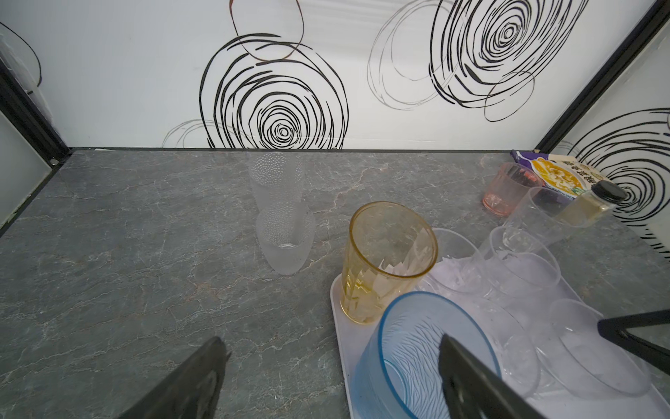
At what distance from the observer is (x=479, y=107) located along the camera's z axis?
0.59 metres

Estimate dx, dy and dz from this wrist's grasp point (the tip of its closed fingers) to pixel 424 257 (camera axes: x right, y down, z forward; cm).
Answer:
(9.0, -1.1, 13.3)

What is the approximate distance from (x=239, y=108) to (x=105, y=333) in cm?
40.8

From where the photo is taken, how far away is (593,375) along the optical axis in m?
0.30

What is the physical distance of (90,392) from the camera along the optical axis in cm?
22.8

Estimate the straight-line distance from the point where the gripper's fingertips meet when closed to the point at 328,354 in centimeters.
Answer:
21.1

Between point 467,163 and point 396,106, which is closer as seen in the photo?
point 396,106

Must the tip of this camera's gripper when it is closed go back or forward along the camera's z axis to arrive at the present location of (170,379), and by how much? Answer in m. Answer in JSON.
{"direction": "back", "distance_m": 0.024}

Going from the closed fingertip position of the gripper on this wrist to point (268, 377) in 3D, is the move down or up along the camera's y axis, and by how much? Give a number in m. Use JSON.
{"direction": "down", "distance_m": 0.116}

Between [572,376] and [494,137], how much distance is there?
555mm

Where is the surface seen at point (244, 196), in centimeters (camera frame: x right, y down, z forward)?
(-15.8, -2.8, 41.9)

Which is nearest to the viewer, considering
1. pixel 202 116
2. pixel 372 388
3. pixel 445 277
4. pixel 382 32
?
pixel 372 388

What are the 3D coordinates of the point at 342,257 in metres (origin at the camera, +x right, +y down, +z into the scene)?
(0.015, 0.065, 0.366)

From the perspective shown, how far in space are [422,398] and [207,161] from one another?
48.7 cm

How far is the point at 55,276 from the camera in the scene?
29.2 cm

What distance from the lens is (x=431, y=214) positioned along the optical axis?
0.45 m

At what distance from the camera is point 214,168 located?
0.45 meters

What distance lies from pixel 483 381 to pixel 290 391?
24.1 centimetres

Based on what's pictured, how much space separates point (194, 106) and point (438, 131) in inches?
22.63

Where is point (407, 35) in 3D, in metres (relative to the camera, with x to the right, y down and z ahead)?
(0.145, -0.324, 0.457)

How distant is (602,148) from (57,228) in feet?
3.66

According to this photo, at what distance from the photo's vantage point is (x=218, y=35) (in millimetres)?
409

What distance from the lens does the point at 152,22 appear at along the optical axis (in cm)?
38.3

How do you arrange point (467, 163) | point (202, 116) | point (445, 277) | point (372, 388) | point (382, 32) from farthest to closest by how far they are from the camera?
1. point (467, 163)
2. point (202, 116)
3. point (382, 32)
4. point (445, 277)
5. point (372, 388)

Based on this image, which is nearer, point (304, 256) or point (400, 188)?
point (304, 256)

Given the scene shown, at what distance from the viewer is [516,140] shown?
26.83 inches

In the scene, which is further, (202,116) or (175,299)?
(202,116)
